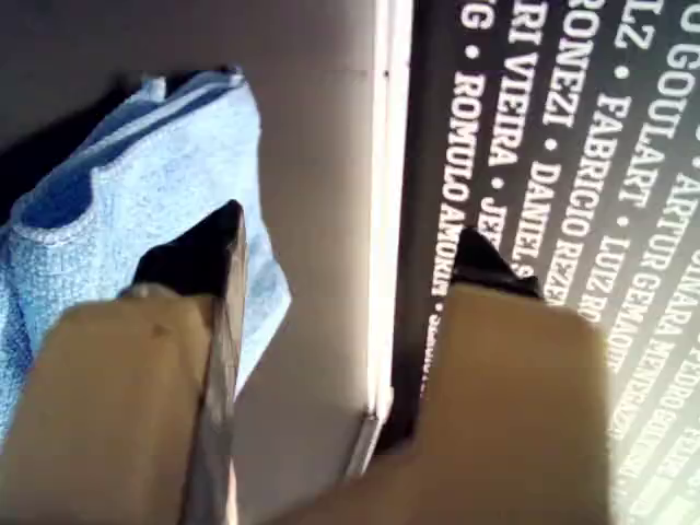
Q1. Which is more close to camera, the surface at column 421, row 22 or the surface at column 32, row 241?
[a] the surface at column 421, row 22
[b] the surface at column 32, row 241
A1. b

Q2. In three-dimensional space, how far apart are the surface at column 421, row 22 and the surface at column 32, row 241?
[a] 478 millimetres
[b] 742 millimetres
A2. a

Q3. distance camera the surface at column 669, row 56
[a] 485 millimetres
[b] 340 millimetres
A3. a

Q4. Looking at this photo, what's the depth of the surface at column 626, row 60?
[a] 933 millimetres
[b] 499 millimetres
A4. b

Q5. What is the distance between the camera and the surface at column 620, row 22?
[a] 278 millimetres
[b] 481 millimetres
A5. b

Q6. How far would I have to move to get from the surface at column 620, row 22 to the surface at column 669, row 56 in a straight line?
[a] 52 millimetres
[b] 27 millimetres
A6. a

